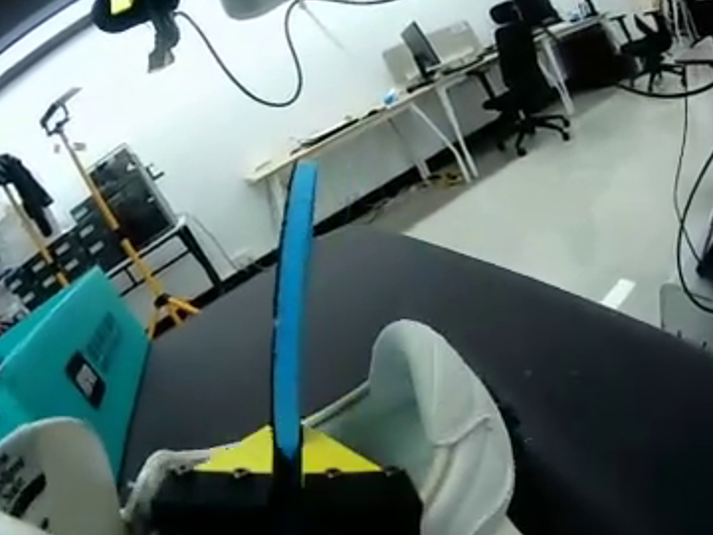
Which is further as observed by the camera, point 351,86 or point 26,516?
point 351,86

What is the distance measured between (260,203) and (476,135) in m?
1.980

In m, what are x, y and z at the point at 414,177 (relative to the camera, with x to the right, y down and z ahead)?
(0.515, -0.771, 3.522)

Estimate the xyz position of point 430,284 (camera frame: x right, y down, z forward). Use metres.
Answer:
(0.072, 0.016, 0.400)

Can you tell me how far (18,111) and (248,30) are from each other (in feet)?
6.250

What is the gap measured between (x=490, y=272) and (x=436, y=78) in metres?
2.968

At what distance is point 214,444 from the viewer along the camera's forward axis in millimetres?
313

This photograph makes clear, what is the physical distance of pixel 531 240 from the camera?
191.8 cm

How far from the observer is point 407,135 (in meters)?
3.369

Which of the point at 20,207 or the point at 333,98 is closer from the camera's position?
the point at 20,207

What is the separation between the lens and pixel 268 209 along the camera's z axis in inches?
122.12

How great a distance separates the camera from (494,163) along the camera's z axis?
3.063 meters

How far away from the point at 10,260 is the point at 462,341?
3494mm

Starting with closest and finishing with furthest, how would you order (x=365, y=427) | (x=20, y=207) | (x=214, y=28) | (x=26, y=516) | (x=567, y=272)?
1. (x=26, y=516)
2. (x=365, y=427)
3. (x=567, y=272)
4. (x=20, y=207)
5. (x=214, y=28)

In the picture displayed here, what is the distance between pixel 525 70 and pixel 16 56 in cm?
372.2

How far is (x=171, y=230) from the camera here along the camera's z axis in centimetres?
246.4

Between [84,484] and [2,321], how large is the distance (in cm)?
347.0

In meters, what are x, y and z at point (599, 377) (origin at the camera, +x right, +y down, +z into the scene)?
(0.146, 0.062, 0.211)

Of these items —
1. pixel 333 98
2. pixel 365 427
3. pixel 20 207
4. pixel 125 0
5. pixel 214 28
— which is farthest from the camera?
pixel 333 98

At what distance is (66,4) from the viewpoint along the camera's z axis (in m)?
1.892

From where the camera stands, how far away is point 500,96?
310.0 centimetres

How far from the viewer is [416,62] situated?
3040mm

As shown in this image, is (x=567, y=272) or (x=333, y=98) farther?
(x=333, y=98)
